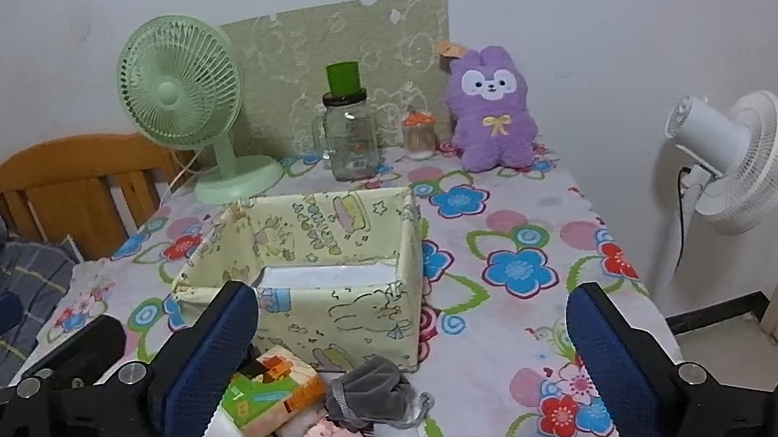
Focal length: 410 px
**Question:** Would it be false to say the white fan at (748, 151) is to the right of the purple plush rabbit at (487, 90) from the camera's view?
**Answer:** No.

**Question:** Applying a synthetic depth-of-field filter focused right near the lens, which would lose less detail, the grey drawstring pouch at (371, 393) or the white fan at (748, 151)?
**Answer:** The grey drawstring pouch.

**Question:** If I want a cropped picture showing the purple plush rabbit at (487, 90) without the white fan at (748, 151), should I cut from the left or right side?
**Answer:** Right.

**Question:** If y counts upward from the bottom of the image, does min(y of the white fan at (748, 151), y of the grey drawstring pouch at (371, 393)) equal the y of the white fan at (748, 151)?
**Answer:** No.

